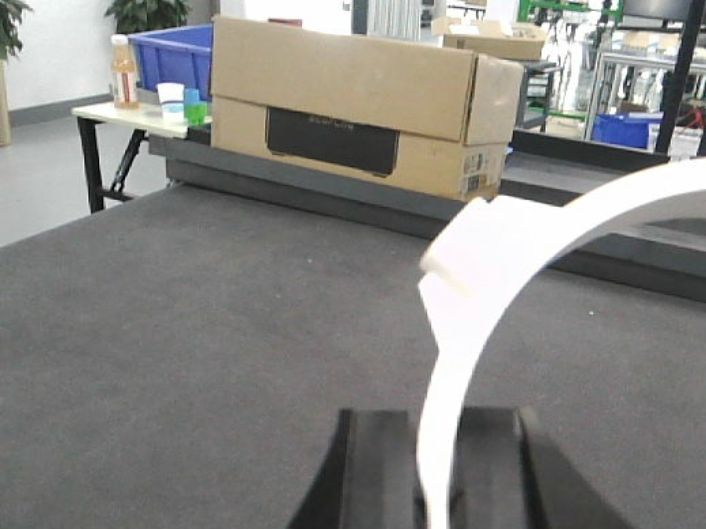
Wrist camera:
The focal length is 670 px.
Operator: Is there more horizontal room between the blue bin at column 173, row 53 and the left edge of the photo than between it and the right edge?
Robot: no
Operator: Does a rightward nudge carry the blue bin at column 173, row 53 toward the centre or away from the centre of the image?
Robot: toward the centre
